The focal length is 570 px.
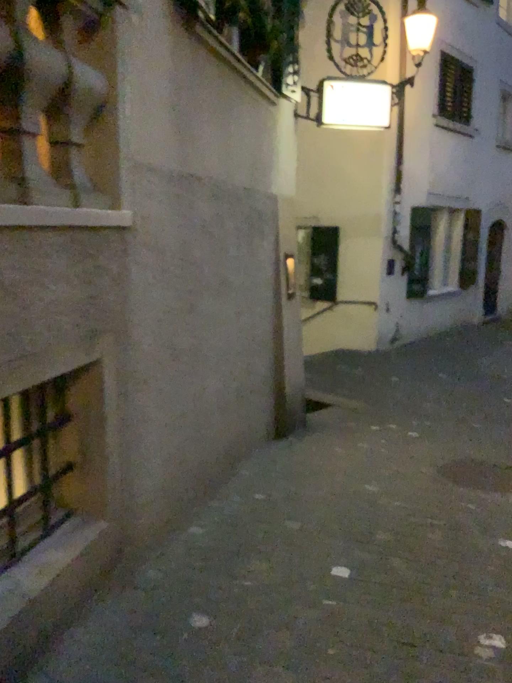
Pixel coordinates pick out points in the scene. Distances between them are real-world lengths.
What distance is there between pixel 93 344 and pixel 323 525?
5.97 ft

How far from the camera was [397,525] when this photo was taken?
3.33 m

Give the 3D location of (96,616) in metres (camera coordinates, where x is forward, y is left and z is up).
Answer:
(2.24, 0.62, -1.11)

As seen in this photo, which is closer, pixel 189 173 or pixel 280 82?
pixel 189 173

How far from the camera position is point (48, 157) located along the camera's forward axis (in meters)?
2.09

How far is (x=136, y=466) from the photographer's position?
2.60 metres

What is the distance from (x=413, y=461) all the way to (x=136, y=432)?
2.80m

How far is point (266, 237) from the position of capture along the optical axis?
480cm

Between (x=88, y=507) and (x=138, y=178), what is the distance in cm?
139

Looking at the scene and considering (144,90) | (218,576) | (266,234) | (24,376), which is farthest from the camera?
(266,234)

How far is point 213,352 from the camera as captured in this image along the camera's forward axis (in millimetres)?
3646

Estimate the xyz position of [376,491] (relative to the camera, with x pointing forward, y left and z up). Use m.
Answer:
(3.90, -0.83, -1.07)

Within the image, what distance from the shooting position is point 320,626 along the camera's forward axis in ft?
7.45

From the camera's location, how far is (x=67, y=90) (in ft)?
6.56

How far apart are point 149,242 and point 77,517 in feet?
3.99

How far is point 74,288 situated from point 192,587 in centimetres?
141

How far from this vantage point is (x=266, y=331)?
496cm

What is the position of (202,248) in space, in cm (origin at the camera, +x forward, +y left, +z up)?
(332, 30, 50)

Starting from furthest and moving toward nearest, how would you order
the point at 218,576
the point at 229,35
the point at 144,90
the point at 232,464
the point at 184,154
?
the point at 232,464, the point at 229,35, the point at 184,154, the point at 218,576, the point at 144,90

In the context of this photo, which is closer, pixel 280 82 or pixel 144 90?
pixel 144 90

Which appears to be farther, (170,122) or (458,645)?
(170,122)

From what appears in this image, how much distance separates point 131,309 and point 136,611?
1.23 m

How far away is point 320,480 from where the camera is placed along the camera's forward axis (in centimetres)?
405
